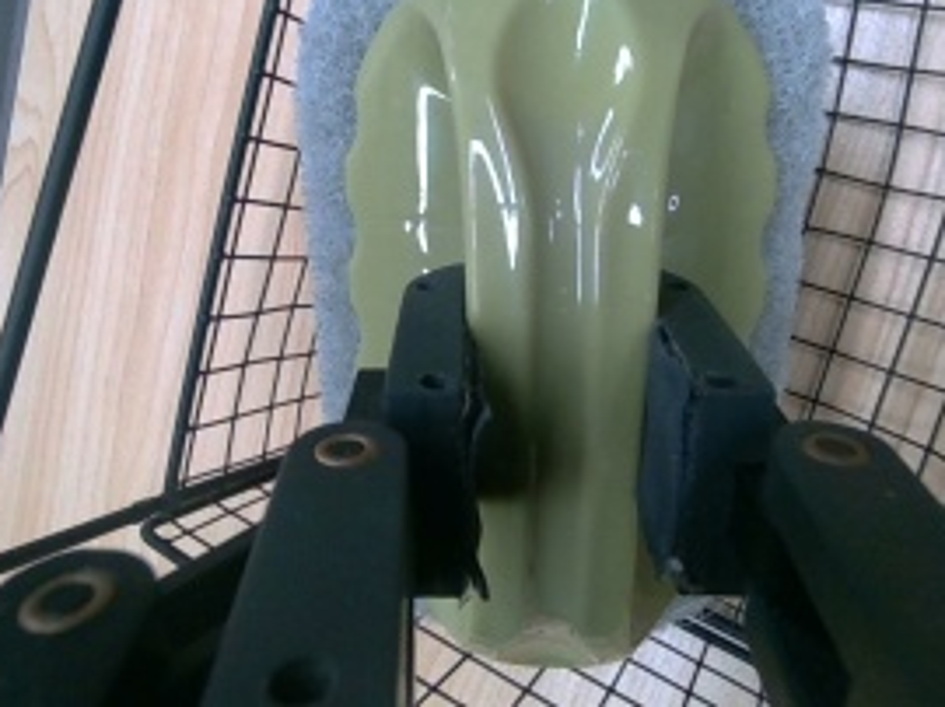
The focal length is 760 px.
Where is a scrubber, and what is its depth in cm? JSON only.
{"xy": [565, 61], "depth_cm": 8.4}
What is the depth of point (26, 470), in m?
0.322
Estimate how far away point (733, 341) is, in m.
0.085
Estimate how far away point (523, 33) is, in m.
0.084
